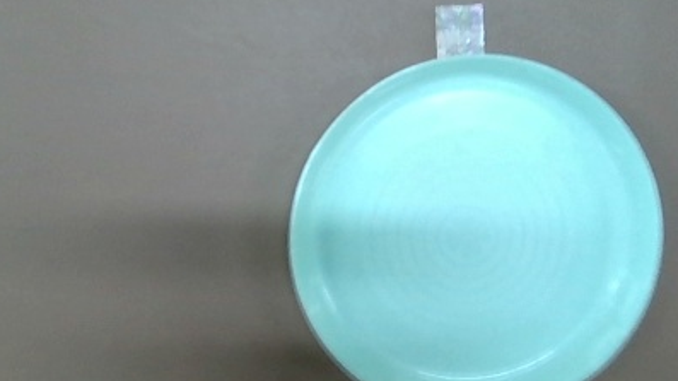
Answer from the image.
Q: For a product photo, which of the green plate @ (475, 233) or the small pale square marker @ (460, 23) would need the bigger light tent?
Options: the green plate | the small pale square marker
A: the green plate
Q: Could a hand that only just wraps around the green plate @ (475, 233) manage to wrap around the small pale square marker @ (460, 23)?
Options: no | yes
A: yes
Q: From the middle of the image, which direction, left or right, should a sideways sweep go so that it reaches the border having never met the small pale square marker @ (460, 23)?
Options: right | left
A: left
